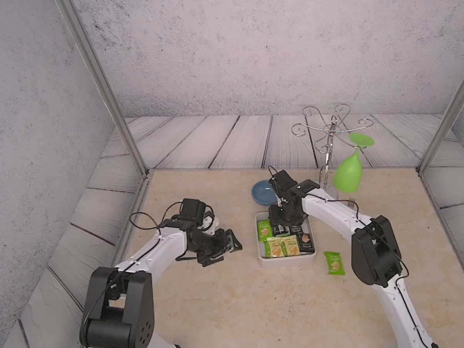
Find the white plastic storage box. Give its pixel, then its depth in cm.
(308, 260), 95.5 cm
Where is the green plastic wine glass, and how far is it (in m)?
(348, 179), 0.905 m
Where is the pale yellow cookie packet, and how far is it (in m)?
(290, 244), 0.971 m
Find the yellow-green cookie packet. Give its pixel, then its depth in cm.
(276, 249), 95.9 cm
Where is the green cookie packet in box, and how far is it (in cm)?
(264, 228), 101.1 cm
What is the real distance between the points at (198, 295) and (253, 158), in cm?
59.0
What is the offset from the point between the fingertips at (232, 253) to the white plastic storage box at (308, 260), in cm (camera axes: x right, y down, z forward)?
23.8, 3.3, 6.1
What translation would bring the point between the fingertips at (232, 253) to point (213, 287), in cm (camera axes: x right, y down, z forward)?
-6.3, 10.9, 2.1
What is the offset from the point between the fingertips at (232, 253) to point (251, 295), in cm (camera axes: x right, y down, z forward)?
5.7, 12.8, -0.1
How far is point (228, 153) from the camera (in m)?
1.216
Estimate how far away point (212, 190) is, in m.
1.180
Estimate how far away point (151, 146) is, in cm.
118.5
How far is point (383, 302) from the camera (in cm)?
64.3
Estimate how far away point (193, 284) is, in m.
0.923
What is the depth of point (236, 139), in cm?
116.3
